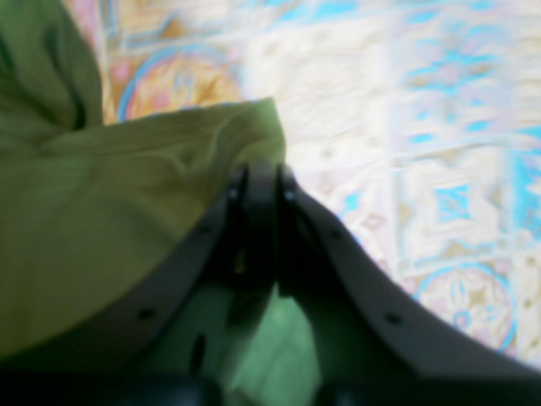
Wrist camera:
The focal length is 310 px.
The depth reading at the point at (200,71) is 19.7 cm.
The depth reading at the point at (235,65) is 19.9 cm.
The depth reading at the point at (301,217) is 9.2 cm.
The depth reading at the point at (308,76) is 20.4 cm.
